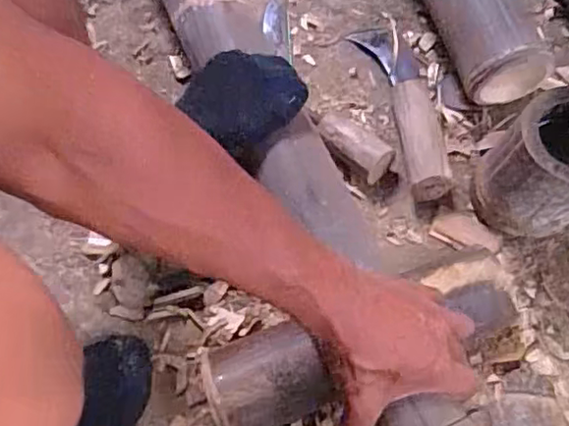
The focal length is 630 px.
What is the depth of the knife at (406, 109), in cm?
67.6
